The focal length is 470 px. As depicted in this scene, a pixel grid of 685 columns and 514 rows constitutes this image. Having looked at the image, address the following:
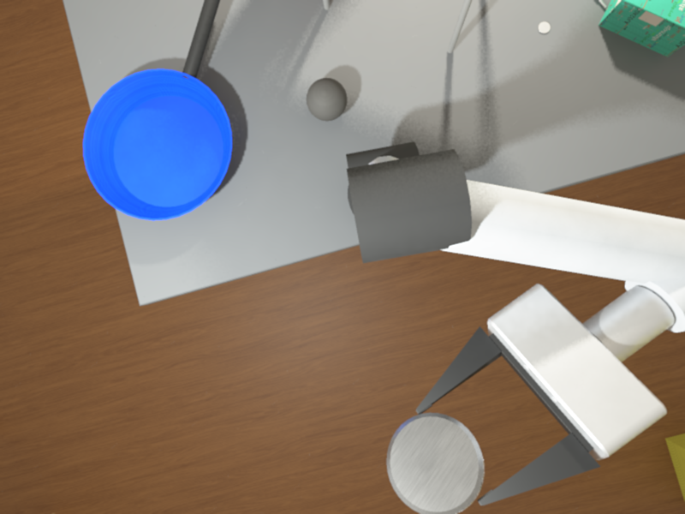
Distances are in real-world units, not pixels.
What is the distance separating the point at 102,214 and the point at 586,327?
165.6cm

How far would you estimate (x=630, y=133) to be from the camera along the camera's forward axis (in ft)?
2.407

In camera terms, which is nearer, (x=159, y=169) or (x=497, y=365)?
(x=159, y=169)

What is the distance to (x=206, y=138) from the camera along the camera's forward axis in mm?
769

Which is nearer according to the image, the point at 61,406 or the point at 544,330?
the point at 544,330

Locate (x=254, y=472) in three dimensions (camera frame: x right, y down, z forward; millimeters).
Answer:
(-300, 737, 1597)

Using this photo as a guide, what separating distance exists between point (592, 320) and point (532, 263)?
85 millimetres

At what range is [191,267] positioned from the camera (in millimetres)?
767

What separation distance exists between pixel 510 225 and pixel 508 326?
4.16 inches

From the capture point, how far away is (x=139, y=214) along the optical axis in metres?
0.734

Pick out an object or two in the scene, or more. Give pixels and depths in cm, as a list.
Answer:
- can [435, 464]: 40.9 cm
- pan [160, 137]: 77.4 cm
- ball [326, 99]: 70.1 cm

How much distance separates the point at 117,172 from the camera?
77.6cm

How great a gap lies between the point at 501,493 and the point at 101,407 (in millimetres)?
1614

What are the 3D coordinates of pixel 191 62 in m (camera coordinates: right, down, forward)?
(-0.236, -0.305, 0.730)

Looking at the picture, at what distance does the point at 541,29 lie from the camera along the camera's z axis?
74.6 cm

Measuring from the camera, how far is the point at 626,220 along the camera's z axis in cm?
39.6

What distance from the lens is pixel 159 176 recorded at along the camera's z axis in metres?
0.772

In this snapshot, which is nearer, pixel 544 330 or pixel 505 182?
pixel 544 330
